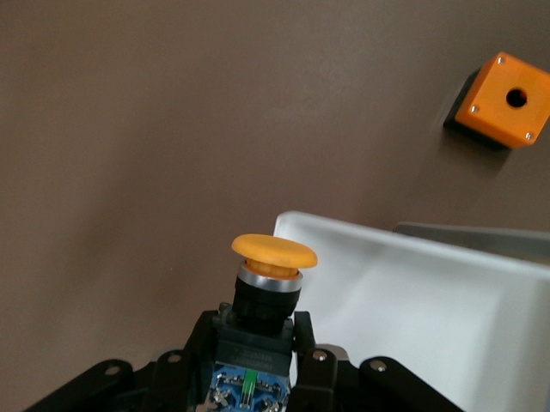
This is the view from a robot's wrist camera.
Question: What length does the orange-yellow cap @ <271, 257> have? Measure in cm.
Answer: 3.7 cm

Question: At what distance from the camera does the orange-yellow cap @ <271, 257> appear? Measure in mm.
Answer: 140 mm

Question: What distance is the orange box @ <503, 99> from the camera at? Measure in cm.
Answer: 34.9 cm

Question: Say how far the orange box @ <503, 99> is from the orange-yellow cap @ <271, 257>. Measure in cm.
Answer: 34.7 cm

